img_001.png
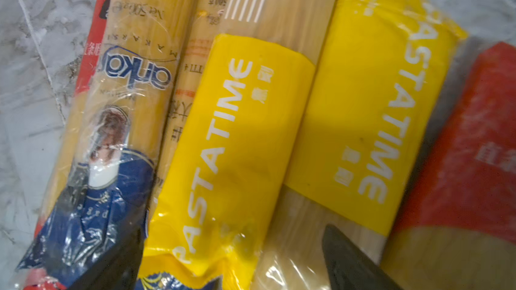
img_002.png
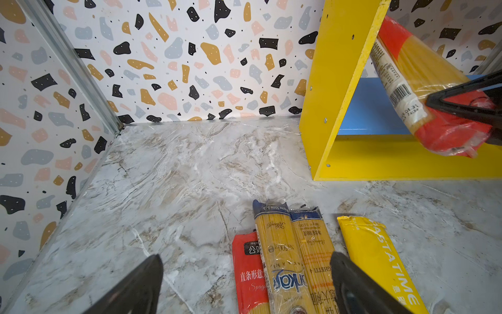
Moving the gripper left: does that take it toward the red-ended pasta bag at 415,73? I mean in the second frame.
no
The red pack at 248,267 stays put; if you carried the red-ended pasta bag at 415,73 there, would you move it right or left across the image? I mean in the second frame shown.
left
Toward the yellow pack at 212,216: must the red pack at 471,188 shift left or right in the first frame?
left
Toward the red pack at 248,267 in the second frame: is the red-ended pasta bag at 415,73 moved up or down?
down
